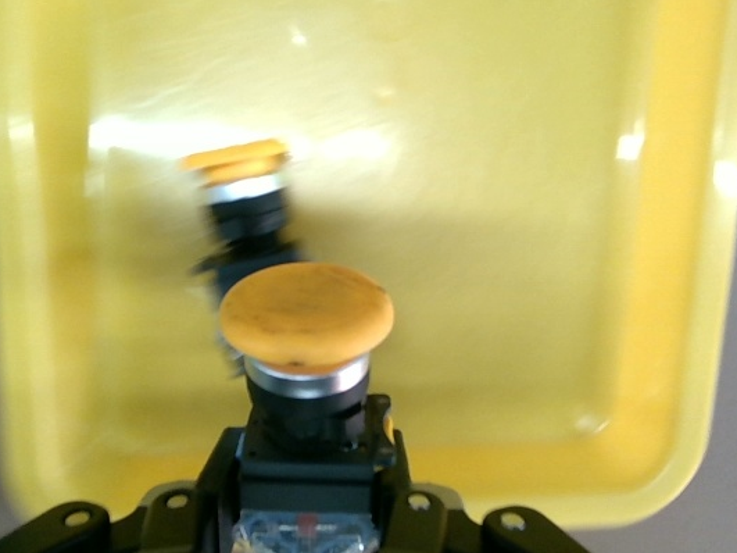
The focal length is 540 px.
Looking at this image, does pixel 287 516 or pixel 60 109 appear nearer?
pixel 287 516

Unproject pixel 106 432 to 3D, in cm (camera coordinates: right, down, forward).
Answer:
(-10.3, 6.1, 20.8)

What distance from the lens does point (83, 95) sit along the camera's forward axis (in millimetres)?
185

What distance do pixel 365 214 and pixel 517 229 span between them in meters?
0.06

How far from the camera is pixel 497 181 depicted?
0.22 m

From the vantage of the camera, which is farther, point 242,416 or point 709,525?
point 709,525

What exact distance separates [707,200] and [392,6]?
143 mm

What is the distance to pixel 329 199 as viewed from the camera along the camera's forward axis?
8.25 inches

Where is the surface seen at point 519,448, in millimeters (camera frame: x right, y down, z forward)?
(66, 75, 239)

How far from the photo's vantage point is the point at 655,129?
0.22m

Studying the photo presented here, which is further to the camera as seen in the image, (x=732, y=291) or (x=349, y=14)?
(x=732, y=291)

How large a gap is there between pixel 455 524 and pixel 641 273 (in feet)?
0.52

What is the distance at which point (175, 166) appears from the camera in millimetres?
198

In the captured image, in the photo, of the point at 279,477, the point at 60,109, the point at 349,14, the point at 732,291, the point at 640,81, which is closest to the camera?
the point at 279,477

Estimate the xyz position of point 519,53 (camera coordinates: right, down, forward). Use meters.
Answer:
(0.060, -0.088, 0.212)

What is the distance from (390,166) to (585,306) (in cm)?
10.4

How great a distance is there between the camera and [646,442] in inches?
9.09

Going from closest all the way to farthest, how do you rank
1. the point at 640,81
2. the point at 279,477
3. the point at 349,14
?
the point at 279,477 → the point at 349,14 → the point at 640,81

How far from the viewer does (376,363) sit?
22.3 centimetres

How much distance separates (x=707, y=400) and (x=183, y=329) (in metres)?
0.21

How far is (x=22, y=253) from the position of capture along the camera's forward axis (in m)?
0.17

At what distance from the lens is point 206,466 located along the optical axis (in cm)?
13.5
